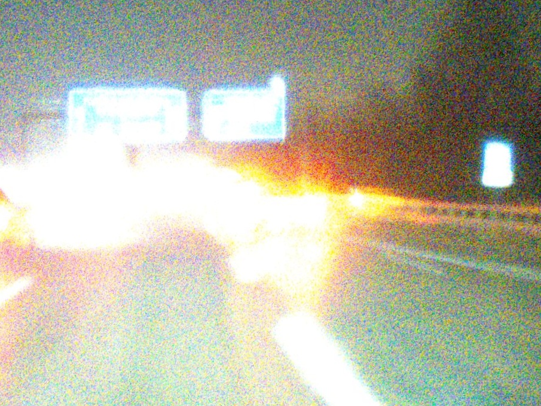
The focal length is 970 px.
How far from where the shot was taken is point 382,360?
892 centimetres

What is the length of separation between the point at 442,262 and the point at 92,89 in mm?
49459

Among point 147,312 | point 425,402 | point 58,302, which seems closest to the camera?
point 425,402

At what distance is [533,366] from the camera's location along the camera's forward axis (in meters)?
8.71

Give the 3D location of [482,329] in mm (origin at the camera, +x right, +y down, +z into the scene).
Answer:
(2374, 1356, 10994)

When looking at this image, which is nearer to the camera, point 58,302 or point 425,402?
point 425,402

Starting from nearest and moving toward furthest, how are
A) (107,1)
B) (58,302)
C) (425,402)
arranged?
(425,402)
(58,302)
(107,1)

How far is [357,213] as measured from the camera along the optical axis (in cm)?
4873

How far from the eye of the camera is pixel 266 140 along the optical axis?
255ft

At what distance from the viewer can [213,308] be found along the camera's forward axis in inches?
498

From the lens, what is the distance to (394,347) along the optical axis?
9.72 meters

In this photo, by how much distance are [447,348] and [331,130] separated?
225ft

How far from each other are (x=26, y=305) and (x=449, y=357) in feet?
19.5

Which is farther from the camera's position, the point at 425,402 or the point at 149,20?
the point at 149,20

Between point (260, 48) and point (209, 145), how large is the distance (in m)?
8.48

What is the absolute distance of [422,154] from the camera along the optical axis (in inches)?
1271

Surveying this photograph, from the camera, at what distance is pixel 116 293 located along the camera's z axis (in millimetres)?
13955

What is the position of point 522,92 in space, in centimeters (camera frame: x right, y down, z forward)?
(816, -343, 3168)

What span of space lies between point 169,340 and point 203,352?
770mm

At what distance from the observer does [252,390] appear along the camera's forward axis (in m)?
7.58

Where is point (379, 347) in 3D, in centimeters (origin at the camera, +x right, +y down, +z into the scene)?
(107, 135, 961)

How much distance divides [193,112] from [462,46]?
46966mm

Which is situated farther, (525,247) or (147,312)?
(525,247)
